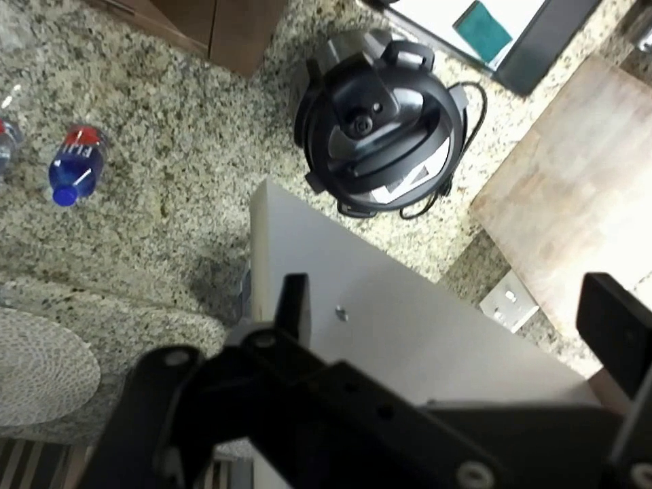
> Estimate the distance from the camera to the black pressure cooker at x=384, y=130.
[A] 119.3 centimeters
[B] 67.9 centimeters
B
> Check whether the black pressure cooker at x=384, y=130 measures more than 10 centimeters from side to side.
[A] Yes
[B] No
A
